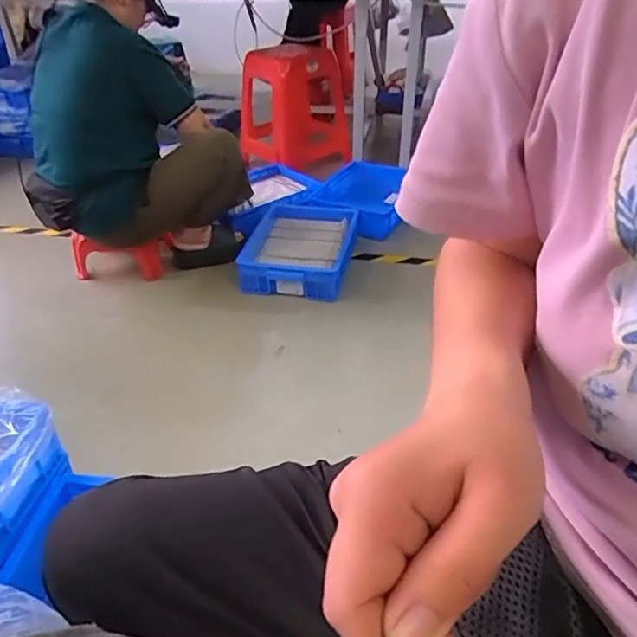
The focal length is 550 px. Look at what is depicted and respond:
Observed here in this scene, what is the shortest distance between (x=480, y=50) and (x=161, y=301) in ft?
4.547

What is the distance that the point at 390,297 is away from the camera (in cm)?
173.0

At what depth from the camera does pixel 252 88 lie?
2.139m

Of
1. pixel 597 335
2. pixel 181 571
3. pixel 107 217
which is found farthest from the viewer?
pixel 107 217

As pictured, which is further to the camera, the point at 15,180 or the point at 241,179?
the point at 15,180

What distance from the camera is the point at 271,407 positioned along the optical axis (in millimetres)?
1560

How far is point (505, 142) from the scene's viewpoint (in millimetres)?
243

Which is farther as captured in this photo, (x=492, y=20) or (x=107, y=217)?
(x=107, y=217)

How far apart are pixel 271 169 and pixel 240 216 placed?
1.150ft

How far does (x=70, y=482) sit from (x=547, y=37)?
840 millimetres

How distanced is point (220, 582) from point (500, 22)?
0.401 meters

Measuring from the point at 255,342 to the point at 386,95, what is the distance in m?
1.428

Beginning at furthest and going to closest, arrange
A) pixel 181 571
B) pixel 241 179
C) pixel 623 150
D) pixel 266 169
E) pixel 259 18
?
pixel 259 18 → pixel 266 169 → pixel 241 179 → pixel 181 571 → pixel 623 150

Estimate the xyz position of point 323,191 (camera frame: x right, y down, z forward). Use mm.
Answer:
(16, -432, 1876)

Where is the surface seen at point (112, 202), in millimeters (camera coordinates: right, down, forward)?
(-506, -287, 1357)

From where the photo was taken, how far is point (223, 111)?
2392mm

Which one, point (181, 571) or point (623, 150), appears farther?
point (181, 571)

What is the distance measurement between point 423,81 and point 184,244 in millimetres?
1349

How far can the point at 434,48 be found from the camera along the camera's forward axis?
92.86 inches

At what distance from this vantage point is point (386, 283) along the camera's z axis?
1724 millimetres

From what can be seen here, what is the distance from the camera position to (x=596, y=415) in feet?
0.797

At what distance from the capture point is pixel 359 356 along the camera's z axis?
1703 millimetres

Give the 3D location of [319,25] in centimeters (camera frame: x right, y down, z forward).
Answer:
(0.6, -125.3, 235.7)
